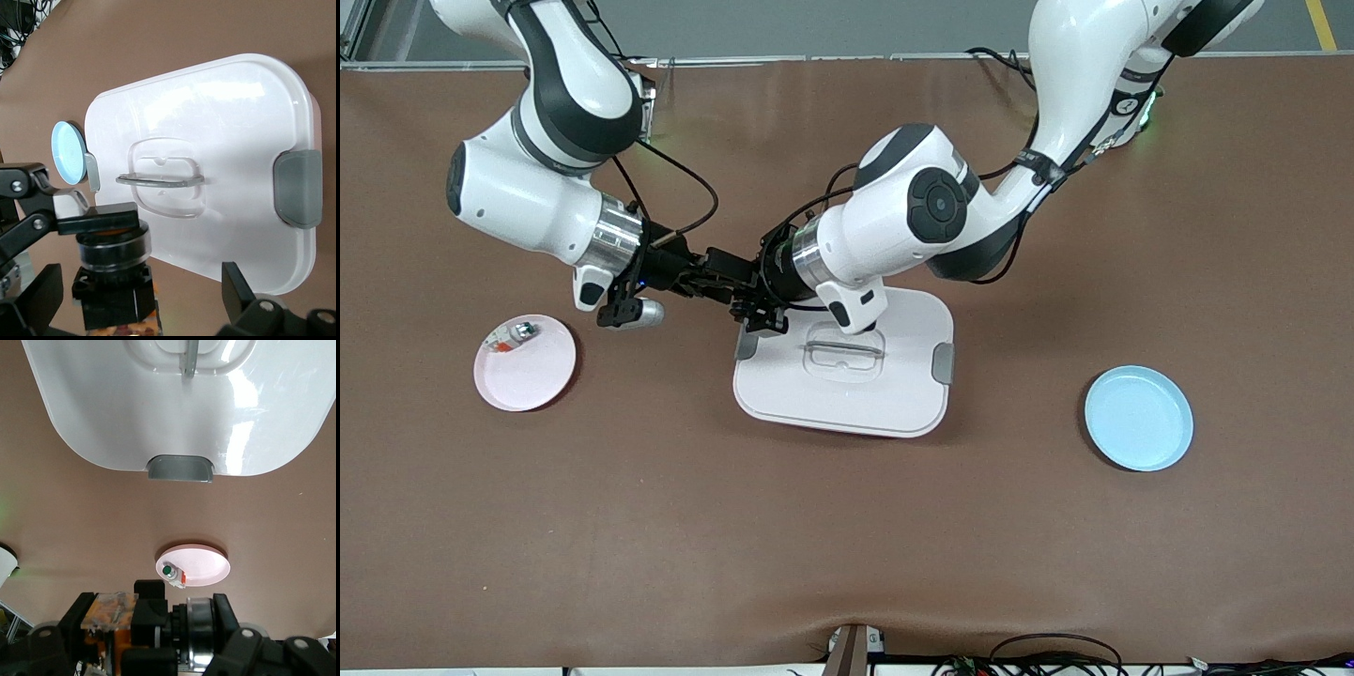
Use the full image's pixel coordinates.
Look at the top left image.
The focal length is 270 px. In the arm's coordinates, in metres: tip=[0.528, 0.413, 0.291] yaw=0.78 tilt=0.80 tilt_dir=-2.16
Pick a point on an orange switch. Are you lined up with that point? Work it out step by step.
Orange switch: pixel (112, 280)
Going straight down, the gripper lands at: (247, 206)
Gap right in the image: about -0.041 m
Gap up in the image: about -0.034 m
Image right, in the arm's axes = (cos(yaw), sin(yaw)) = (cos(0.78), sin(0.78)) = (0.711, 0.703)
Image up, in the arm's axes = (-sin(yaw), cos(yaw)) = (-0.703, 0.711)
Move = gap right * image right + gap up * image up = -0.041 * (0.711, 0.703) + (-0.034) * (-0.703, 0.711) = (-0.005, -0.053) m
Target = tip + move = (0.528, 0.413) + (-0.005, -0.053) = (0.523, 0.360) m
Distance to move = sqrt((-0.005)^2 + (-0.053)^2) = 0.053 m
Lined up (within 0.02 m)? 0.053 >= 0.02, so no
